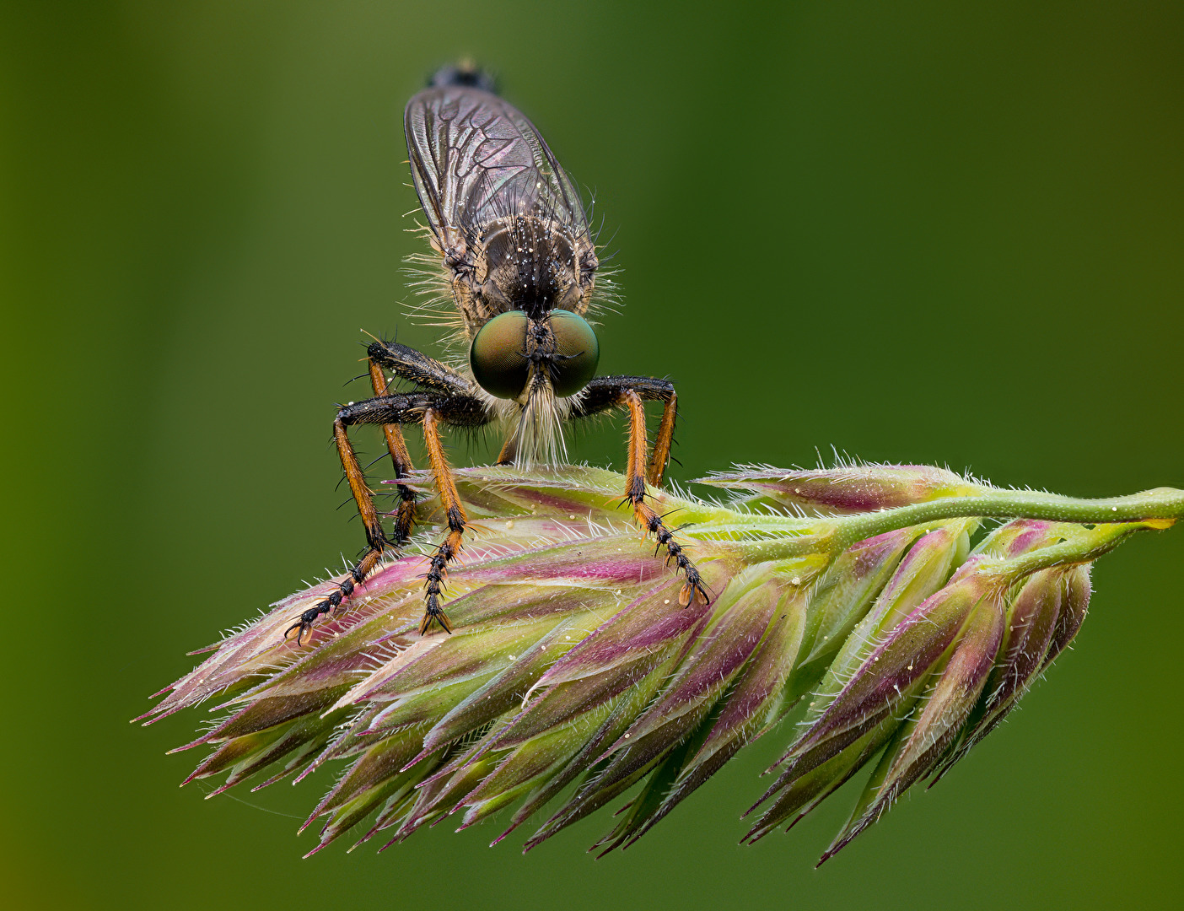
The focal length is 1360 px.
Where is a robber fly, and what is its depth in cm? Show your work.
Pixel: (500, 324)
Opposite edges: (448, 632), (490, 82)
Apparent span = sqrt((490 - 448)^2 + (632 - 82)^2) = 552 px
Real span: about 1.1 cm
Distance = focal length * real span / apparent span = 1360 * 1.1 / 552 = 2.7 cm
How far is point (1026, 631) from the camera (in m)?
0.020
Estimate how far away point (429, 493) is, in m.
0.023
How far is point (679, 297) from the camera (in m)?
0.037
